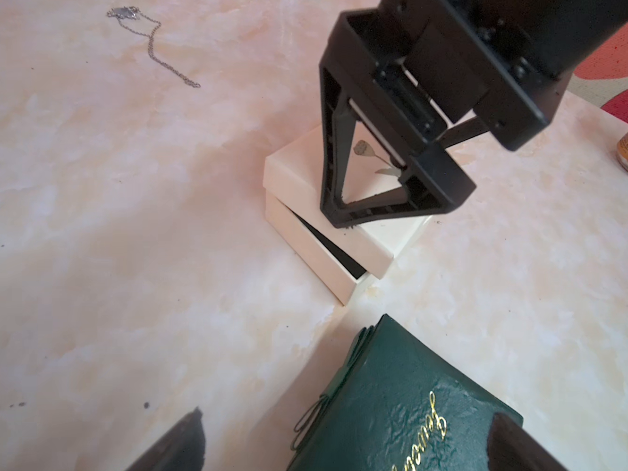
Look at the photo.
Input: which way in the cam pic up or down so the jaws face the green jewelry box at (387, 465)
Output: Down.
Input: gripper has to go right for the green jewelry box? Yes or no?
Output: Yes.
